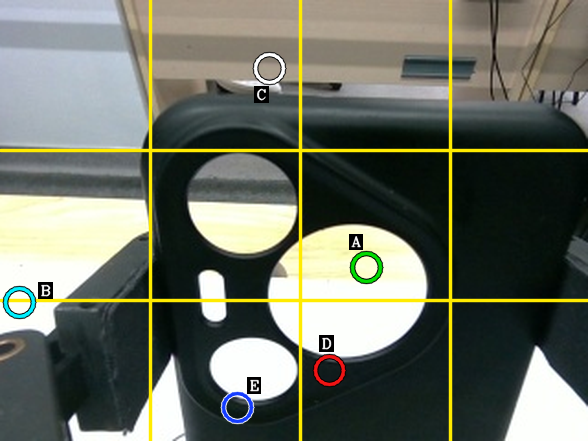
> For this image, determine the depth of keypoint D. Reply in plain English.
It's roughly 8.7 cm from the lens.
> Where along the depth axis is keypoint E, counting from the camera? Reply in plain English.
Depth: 9.1 cm.
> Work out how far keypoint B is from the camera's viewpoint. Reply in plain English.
Its depth is about 24.5 cm.
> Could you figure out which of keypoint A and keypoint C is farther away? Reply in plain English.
Keypoint C is the more distant one.
